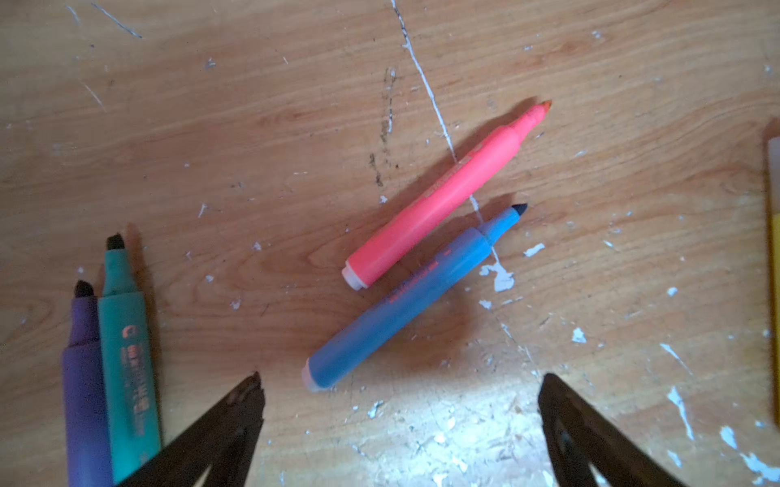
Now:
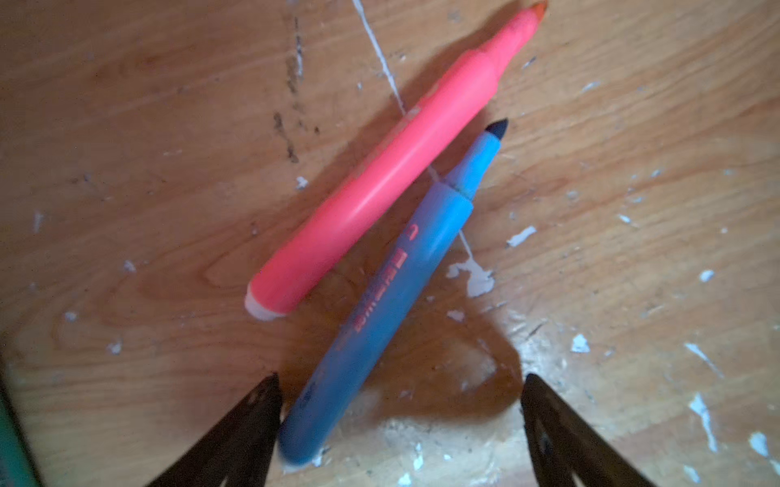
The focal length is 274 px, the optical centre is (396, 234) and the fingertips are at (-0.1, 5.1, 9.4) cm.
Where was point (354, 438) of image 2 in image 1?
[402, 396]
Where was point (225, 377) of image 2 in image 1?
[311, 336]
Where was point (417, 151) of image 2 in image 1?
[466, 184]
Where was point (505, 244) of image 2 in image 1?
[522, 254]
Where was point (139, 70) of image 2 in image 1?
[288, 121]
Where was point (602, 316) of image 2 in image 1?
[595, 315]
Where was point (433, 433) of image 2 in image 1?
[464, 399]
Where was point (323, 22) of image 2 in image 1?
[408, 101]
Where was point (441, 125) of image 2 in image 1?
[482, 169]
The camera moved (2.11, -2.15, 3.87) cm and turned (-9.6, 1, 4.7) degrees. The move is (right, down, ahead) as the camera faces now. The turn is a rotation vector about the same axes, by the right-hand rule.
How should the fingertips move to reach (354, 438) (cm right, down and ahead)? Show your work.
Match in image 1: (402, 396)
Lens distortion: small
With the camera's turn undone = (402, 396) rotated by (9.6, -1, -4.7) degrees = (407, 338)
Parallax in y = 338 - 438 = -100 px
Pixels from centre = 338 - 234 = 104 px
Depth = (focal length × move down - pixels from centre × move ahead) / parallax = (274 × (-2.15) - 104 × 3.87) / (-100) = (-589.1 - 402.48) / (-100) = -991.58 / (-100) = 9.9 cm
Right of the camera ≈ -1.5 cm
Down from the camera ≈ 7.0 cm
Offset = (right, down, depth) - fingertips = (-1.5, 7.0, 9.9) - (-0.1, 5.1, 9.4) = (-1.4, 1.9, 0.5) cm
Is that point where the fingertips would close? no
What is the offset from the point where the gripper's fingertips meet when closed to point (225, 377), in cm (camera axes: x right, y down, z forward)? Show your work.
Match in image 1: (311, 336)
Lens distortion: small
With the camera's turn undone = (311, 336) rotated by (9.6, -1, -4.7) degrees = (316, 293)
Parallax in x = 316 - 225 = 91 px
Pixels from centre = 316 - 396 = -80 px
Depth = (focal length × move right - pixels from centre × move ahead) / parallax = (274 × 2.11 - (-80) × 3.87) / 91 = (578.14 - (-309.6)) / 91 = 887.74 / 91 = 9.8 cm
Right of the camera ≈ -6.1 cm
Down from the camera ≈ 4.8 cm
Offset = (right, down, depth) - fingertips = (-6.1, 4.8, 9.8) - (-0.1, 5.1, 9.4) = (-6.0, -0.3, 0.4) cm
Is that point where the fingertips would close? no
